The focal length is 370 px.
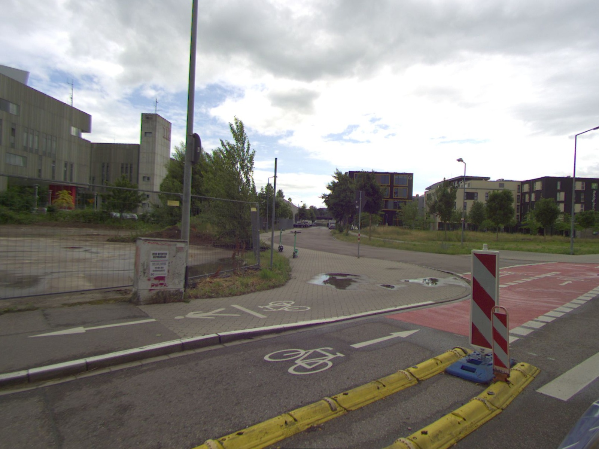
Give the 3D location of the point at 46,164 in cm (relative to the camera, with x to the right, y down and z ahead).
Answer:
(-4995, -1139, 7442)

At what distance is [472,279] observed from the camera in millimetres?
11912

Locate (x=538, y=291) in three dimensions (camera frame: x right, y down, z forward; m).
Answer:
(6.24, 1.68, 9.60)

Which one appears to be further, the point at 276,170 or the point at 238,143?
the point at 238,143

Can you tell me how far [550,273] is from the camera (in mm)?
13647

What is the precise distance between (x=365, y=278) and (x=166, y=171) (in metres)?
30.2

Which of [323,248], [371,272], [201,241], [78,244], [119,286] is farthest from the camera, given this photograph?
[323,248]

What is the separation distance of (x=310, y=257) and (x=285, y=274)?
6553 mm

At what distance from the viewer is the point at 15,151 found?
6688 centimetres

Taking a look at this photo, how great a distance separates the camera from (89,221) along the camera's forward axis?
145 feet

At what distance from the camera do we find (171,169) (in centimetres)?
3573

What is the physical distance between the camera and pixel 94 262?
11.5 m

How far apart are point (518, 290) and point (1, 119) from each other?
263 ft

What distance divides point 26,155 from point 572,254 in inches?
3271

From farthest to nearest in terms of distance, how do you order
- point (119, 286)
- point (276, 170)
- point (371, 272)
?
point (371, 272)
point (276, 170)
point (119, 286)

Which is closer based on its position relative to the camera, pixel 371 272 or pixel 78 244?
pixel 371 272

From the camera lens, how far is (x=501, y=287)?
33.9 feet

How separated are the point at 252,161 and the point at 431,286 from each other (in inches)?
448

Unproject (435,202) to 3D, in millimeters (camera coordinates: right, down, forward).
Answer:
(16039, -2473, 43359)

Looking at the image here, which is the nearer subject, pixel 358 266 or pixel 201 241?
pixel 358 266

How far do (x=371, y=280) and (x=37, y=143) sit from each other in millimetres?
81939

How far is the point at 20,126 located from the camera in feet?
221

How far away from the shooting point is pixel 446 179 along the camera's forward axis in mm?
41974
